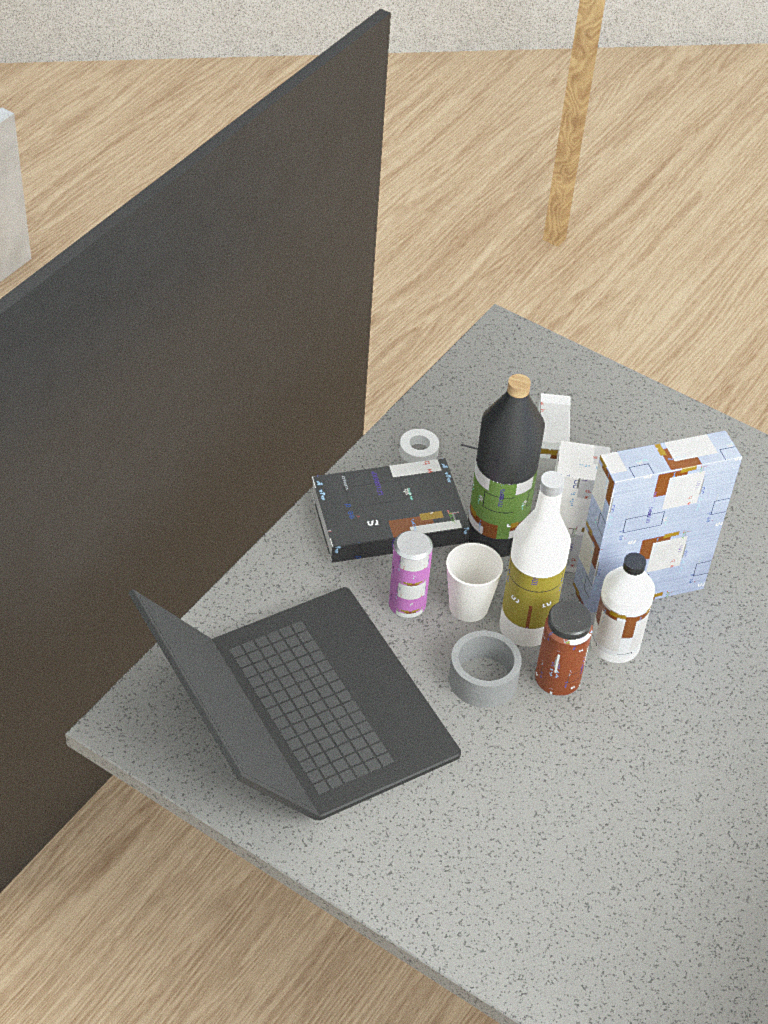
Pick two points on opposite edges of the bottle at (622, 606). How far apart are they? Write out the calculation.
Actual size ~ 6.7 cm
Edges: (599, 601), (648, 613)
Size in pixels = sqrt((648 - 599)**2 + (613 - 601)**2) = 50 px
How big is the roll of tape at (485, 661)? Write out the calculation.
Actual size ~ 10.7 cm
Edges: (477, 706), (491, 631)
Size in pixels = sqrt((491 - 477)**2 + (706 - 631)**2) = 76 px
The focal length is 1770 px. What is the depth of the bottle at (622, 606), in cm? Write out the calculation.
Distance from the camera = focal length * actual size / size in pixels = 1770 * 6.7 / 50 = 237.2 cm
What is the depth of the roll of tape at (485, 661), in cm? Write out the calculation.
Distance from the camera = focal length * actual size / size in pixels = 1770 * 10.7 / 76 = 249.2 cm
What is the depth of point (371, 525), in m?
2.562
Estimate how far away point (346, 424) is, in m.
3.306
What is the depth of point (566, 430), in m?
2.642
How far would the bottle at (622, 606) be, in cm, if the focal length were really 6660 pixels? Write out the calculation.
Distance from the camera = focal length * actual size / size in pixels = 6660 * 6.7 / 50 = 892.4 cm
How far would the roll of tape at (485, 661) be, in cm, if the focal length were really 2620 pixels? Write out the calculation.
Distance from the camera = focal length * actual size / size in pixels = 2620 * 10.7 / 76 = 368.9 cm
